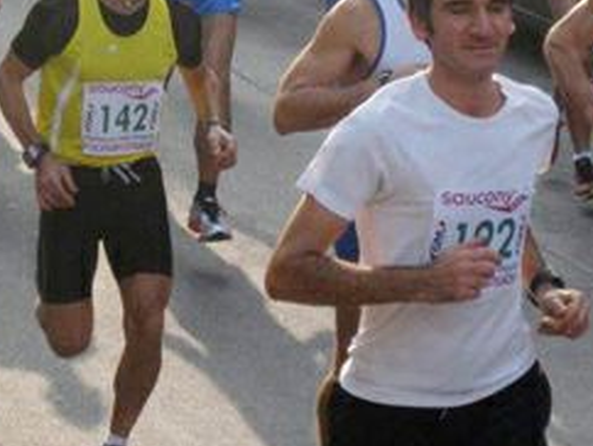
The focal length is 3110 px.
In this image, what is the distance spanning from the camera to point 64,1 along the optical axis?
28.7ft

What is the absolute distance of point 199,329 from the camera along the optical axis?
1065 centimetres

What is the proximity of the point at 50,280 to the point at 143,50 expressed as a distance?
0.70 m

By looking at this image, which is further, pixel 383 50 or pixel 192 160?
pixel 192 160

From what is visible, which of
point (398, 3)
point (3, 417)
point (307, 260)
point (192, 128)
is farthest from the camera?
point (192, 128)

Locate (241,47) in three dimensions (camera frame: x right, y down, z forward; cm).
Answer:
(-30, -95, 1692)

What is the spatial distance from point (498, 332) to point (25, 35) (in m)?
2.84

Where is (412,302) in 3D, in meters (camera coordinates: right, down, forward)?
(0.23, 0.16, 6.08)

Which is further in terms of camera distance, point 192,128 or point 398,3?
point 192,128

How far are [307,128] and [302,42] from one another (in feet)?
30.9

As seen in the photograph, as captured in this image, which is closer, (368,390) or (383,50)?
(368,390)

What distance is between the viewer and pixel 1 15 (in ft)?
59.3

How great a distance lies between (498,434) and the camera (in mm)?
6177

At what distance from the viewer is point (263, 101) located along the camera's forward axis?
15134mm

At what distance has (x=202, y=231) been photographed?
39.4ft

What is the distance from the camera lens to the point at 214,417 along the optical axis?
948cm

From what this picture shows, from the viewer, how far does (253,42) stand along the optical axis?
56.2ft

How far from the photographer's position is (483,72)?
612 centimetres

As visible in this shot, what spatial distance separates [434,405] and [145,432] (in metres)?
3.23

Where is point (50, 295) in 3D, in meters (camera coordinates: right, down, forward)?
(-0.69, 0.20, 8.72)

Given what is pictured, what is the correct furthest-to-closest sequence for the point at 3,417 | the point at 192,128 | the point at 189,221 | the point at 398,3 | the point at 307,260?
the point at 192,128 → the point at 189,221 → the point at 3,417 → the point at 398,3 → the point at 307,260

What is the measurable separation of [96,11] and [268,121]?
19.1ft

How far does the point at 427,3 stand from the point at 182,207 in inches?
261
